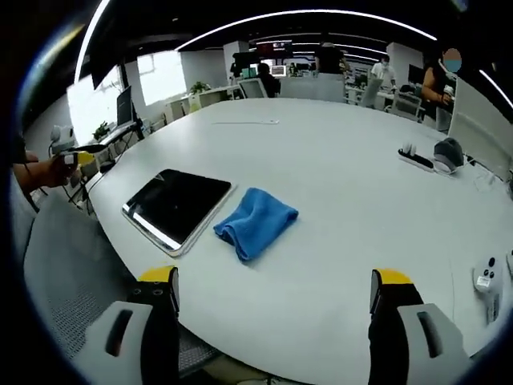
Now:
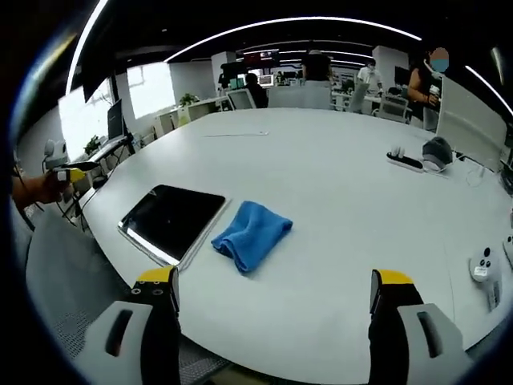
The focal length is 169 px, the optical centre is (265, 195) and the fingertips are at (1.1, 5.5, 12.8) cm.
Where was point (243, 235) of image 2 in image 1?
[246, 222]
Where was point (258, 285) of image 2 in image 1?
[258, 276]
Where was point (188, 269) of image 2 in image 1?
[189, 253]
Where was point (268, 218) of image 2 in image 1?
[273, 207]
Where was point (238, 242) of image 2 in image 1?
[240, 229]
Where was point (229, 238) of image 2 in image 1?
[231, 225]
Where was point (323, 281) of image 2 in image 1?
[325, 275]
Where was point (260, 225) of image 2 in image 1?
[265, 213]
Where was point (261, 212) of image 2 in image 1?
[266, 199]
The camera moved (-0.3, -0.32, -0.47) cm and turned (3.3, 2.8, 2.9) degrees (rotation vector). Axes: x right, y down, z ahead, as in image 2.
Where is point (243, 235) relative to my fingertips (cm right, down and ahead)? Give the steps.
Same point in image 1: (246, 222)
Lens distortion: small
Corrected for the turn = (246, 222) rotated by (-3.3, -2.8, -2.9) degrees = (239, 233)
Disparity in x = 239 - 243 = -4 px, too small to triangulate
Estimated depth: about 20.1 cm
Right of the camera: about -2.7 cm
Down from the camera: about 4.9 cm
Offset = (right, down, depth) - fingertips = (-2.7, 4.9, 20.1) - (1.1, 5.5, 12.8) = (-3.8, -0.6, 7.3) cm
If I closed now, would that point be between the fingertips? no
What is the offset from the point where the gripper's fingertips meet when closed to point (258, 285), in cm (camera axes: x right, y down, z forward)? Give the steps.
Same point in image 1: (258, 276)
Lens distortion: small
Corrected for the turn = (258, 276) rotated by (-3.3, -2.8, -2.9) degrees = (254, 289)
Disparity in x = 254 - 258 = -4 px, too small to triangulate
Estimated depth: about 17.2 cm
Right of the camera: about -0.8 cm
Down from the camera: about 10.3 cm
Offset = (right, down, depth) - fingertips = (-0.8, 10.3, 17.2) - (1.1, 5.5, 12.8) = (-1.9, 4.8, 4.4) cm
If I closed now, would that point be between the fingertips? no
